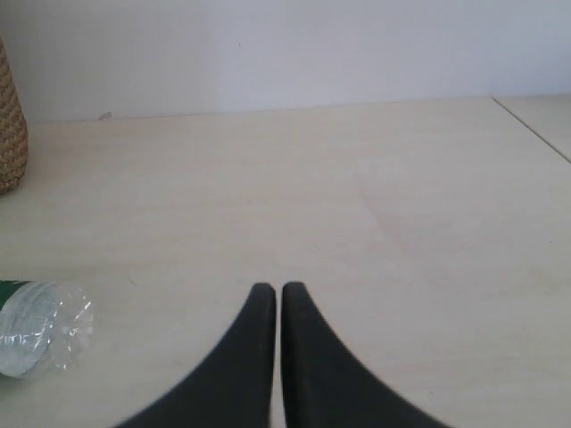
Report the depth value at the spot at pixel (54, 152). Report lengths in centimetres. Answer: ~58.1 cm.
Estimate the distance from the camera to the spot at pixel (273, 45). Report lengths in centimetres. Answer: ~61.3 cm.
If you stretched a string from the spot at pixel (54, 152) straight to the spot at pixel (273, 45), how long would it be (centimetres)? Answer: ~32.5 cm.
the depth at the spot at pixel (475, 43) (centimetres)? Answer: ~62.6 cm.
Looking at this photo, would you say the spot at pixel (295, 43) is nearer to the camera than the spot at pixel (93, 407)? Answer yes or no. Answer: No.
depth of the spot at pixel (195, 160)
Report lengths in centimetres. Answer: ~54.8 cm.
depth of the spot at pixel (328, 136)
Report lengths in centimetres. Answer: ~58.8 cm.
